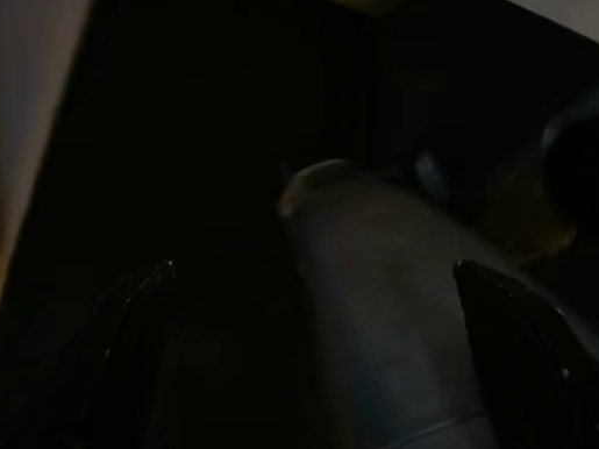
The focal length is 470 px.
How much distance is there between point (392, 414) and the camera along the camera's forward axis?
0.11 meters

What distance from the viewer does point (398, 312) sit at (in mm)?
131

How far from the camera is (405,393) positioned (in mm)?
111

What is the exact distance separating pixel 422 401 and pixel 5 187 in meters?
0.59

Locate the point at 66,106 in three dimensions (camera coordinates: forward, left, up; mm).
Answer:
(541, 277, 140)

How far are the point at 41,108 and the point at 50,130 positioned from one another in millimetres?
28

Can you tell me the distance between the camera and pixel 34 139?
0.54 m

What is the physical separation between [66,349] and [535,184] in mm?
306

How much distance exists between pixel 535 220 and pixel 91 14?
51.2cm

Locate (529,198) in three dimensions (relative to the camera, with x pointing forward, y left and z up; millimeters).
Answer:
(313, -151, 17)

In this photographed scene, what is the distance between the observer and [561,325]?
0.268ft

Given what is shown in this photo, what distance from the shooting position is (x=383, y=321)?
13.2 centimetres

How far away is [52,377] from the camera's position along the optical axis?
69 millimetres

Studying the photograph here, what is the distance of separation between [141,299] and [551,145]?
0.27 meters

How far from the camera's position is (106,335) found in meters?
0.07

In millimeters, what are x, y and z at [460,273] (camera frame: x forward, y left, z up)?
(107, -36, -11)

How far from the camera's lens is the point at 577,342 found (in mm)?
78
